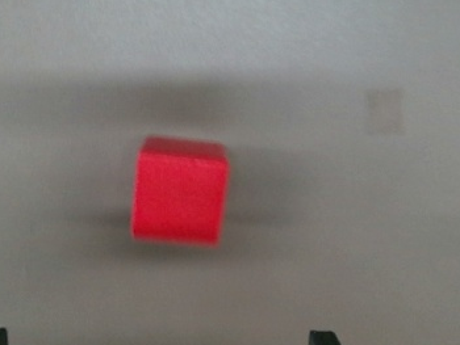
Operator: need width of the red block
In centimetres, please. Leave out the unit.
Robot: 4.8
